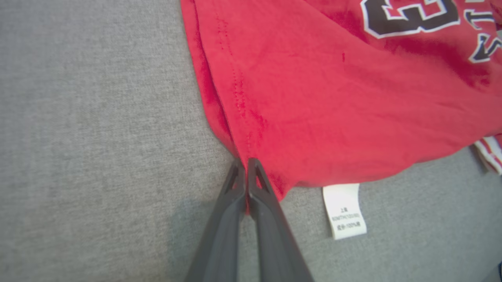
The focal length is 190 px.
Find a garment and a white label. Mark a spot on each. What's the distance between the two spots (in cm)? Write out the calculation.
Garment: at (351, 85), depth ≈ 14.1 cm
White label: at (340, 194), depth ≈ 12.1 cm
Gap across the image ≈ 7.8 cm
Depth gap = 14.1 - 12.1 = 2.0 cm
Straight-line distance = √(gap across the image² + depth gap²) = √(7.8² + 2.0²) = 8.1 cm
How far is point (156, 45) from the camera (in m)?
0.114
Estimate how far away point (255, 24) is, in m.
0.132
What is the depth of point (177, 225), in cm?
9.3
